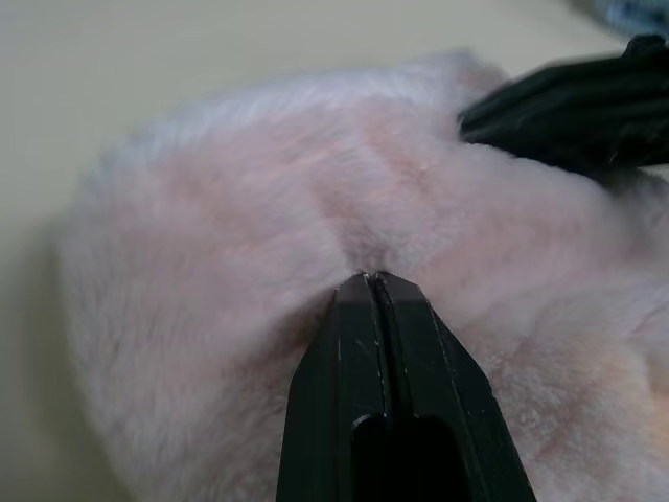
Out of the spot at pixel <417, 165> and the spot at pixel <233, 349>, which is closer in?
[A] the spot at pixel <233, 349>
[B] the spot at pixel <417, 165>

A

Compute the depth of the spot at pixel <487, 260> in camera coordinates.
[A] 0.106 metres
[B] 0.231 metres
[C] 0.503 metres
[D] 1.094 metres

A

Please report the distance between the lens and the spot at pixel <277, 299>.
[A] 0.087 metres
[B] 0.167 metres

A

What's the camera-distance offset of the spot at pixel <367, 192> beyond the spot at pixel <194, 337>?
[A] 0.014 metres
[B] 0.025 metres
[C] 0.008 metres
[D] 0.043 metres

B

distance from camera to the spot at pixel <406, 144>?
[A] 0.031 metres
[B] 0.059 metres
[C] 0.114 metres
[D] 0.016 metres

C

